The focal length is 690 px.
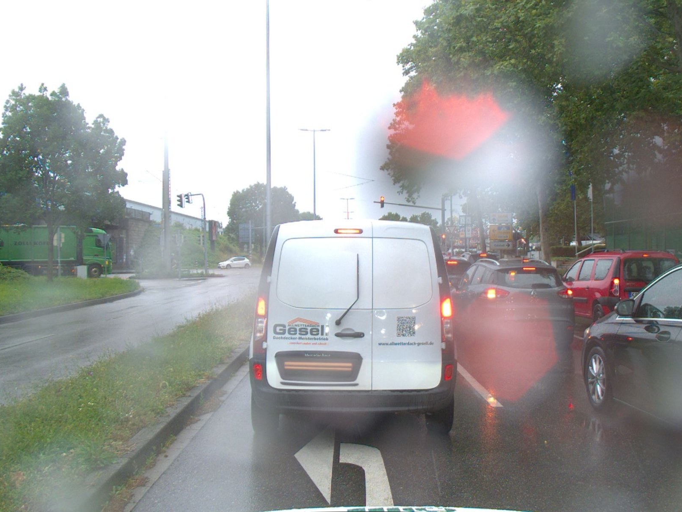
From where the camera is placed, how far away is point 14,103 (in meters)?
32.0

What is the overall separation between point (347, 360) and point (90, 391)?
2745mm

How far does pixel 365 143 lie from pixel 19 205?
28.4m

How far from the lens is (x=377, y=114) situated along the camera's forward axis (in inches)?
215

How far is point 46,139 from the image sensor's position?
1224 inches

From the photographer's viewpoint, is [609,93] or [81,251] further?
[81,251]

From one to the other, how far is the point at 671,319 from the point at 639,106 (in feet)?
45.0

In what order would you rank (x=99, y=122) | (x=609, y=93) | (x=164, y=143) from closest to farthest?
(x=609, y=93) → (x=99, y=122) → (x=164, y=143)

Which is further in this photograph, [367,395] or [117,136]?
[117,136]

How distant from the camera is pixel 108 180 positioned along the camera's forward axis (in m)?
32.1

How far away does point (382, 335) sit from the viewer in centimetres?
546

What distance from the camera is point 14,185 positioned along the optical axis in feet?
103

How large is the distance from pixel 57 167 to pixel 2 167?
2528mm

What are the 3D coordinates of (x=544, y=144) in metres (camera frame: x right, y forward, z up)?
(8.59, 28.77, 4.48)

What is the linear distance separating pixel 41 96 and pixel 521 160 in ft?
74.5

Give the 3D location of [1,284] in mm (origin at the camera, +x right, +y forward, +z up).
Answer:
(-14582, 30111, -1152)

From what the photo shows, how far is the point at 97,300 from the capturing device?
26.6 metres

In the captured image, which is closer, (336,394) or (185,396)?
(336,394)

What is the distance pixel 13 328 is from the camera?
20.4 m

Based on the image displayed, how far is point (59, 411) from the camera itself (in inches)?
222

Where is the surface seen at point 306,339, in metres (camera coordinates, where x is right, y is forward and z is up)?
(-0.27, 5.43, -0.62)

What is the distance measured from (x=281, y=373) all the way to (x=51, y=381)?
3788mm

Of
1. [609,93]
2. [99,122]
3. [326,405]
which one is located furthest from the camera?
[99,122]
